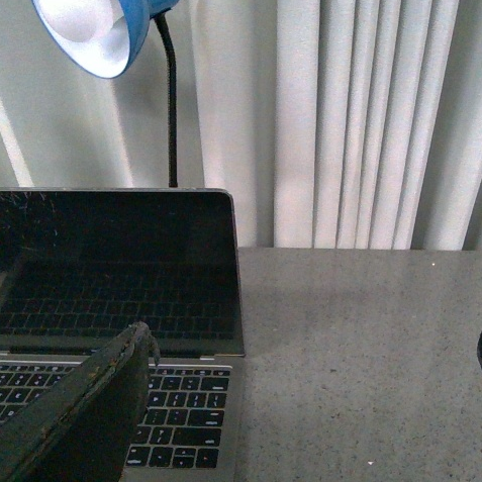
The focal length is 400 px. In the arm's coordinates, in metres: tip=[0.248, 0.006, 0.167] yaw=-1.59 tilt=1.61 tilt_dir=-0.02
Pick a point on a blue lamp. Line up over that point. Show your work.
Blue lamp: at (103, 38)
Going straight down, the gripper lands: below the picture
Offset right in the picture ≈ -0.159 m
Offset up in the picture ≈ 0.319 m
Picture right, in the arm's axes = (cos(yaw), sin(yaw)) = (cos(-1.59), sin(-1.59)) = (-0.019, -1.000)
Picture up, in the arm's axes = (-sin(yaw), cos(yaw)) = (1.000, -0.019)
Move = offset right × picture right + offset up × picture up = -0.159 × (-0.019, -1.000) + 0.319 × (1.000, -0.019) = (0.322, 0.153) m
Target = tip + move = (0.248, 0.006) + (0.322, 0.153) = (0.570, 0.159) m
Distance to move = √(0.322² + 0.153²) = 0.357 m
Lined up before the move (within 0.02 m)? 0.357 ≥ 0.02, so no
